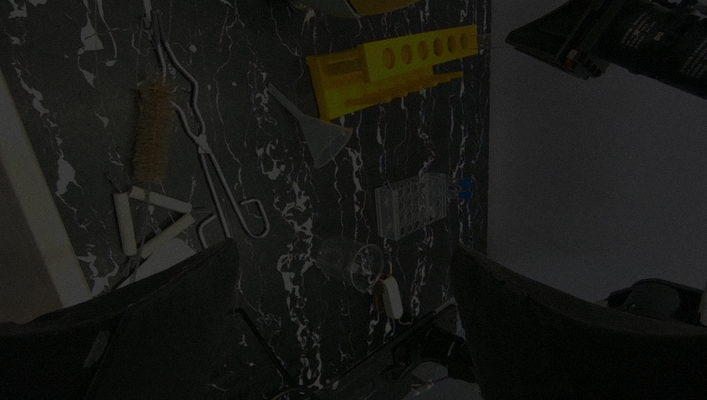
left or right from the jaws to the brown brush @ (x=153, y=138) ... Left.
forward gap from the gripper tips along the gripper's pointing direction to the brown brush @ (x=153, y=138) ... 16 cm.
